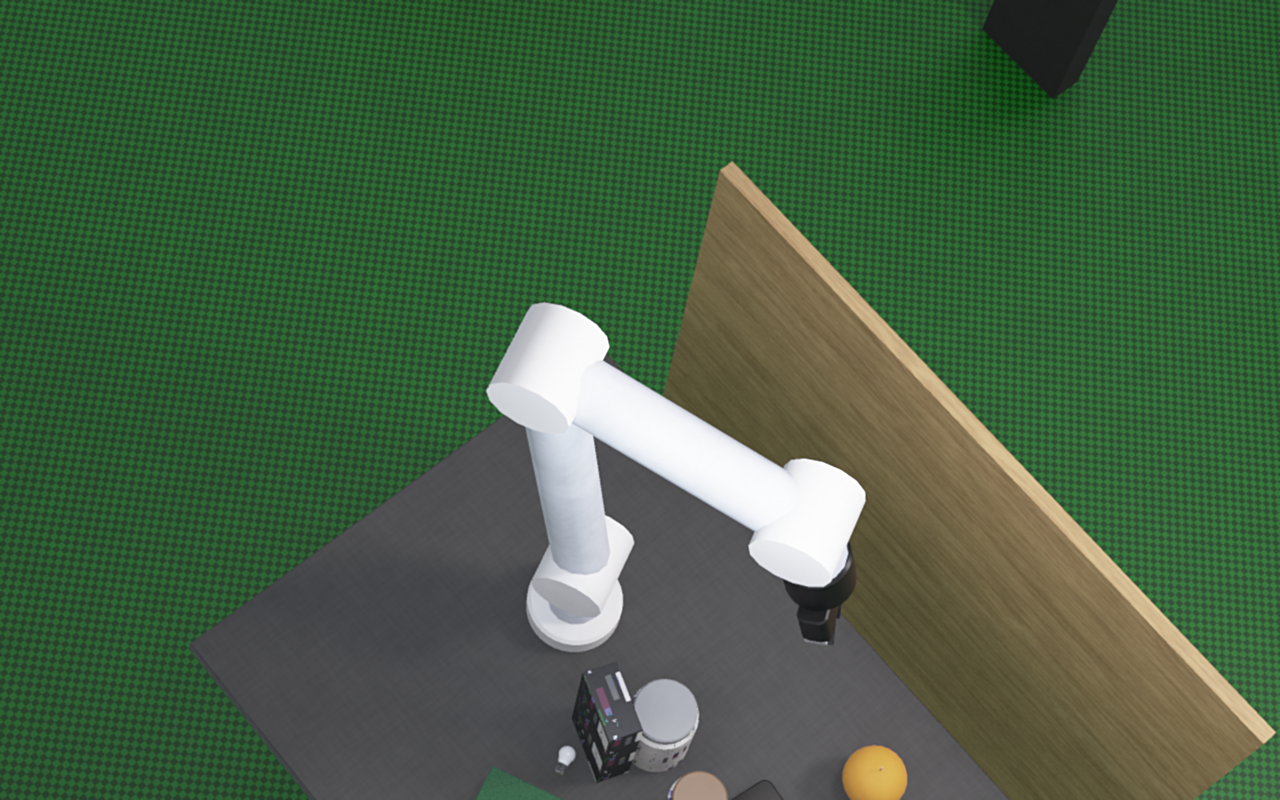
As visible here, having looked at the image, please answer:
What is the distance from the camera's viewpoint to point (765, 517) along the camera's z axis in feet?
7.257

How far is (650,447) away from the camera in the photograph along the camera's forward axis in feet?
7.187

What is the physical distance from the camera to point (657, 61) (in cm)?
406.7

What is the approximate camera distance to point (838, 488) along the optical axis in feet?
7.289

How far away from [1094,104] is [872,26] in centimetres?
42.2

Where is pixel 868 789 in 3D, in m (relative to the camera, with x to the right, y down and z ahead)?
(0.262, 0.447, 2.627)

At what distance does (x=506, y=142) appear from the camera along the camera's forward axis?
3.970 m

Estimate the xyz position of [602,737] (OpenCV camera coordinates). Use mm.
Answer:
(-41, 373, 2533)

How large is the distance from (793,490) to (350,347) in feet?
5.563

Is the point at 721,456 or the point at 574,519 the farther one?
the point at 574,519

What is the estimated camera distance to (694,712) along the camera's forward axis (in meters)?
2.581

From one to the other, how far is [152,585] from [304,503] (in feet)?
0.886

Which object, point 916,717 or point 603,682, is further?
point 916,717

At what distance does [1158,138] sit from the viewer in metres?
4.101

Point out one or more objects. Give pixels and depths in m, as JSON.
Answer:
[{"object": "jar", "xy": [664, 724], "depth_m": 2.572}, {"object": "box", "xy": [606, 722], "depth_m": 2.511}]

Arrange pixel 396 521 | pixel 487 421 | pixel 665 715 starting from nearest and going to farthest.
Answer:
pixel 665 715 < pixel 396 521 < pixel 487 421

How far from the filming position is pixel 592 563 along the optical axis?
2.537 meters

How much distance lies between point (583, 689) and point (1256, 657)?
156.9 cm
